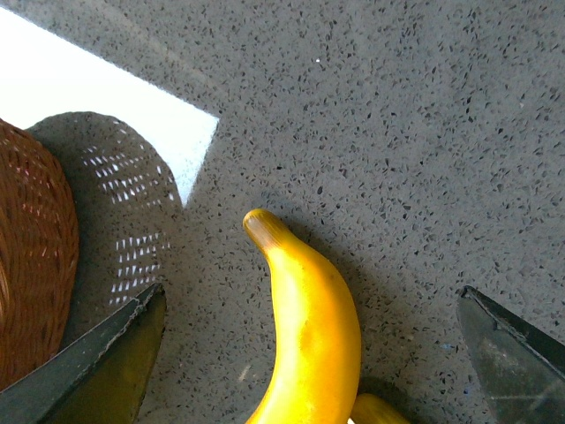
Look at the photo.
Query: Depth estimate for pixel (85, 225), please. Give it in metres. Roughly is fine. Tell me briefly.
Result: About 0.23 m.
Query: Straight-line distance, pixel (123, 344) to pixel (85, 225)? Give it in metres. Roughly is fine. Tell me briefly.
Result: Just about 0.19 m.
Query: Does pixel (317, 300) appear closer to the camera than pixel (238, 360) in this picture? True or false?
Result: True.
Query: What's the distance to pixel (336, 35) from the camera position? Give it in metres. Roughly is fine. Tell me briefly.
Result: Maybe 0.18 m.
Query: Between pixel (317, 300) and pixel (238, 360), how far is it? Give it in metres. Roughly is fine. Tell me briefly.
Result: About 0.08 m.
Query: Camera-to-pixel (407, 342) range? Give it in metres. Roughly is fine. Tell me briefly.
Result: That's 0.17 m.
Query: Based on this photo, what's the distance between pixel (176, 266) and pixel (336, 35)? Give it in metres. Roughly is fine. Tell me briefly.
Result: Estimated: 0.16 m.
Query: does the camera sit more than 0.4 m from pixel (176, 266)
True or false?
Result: False.
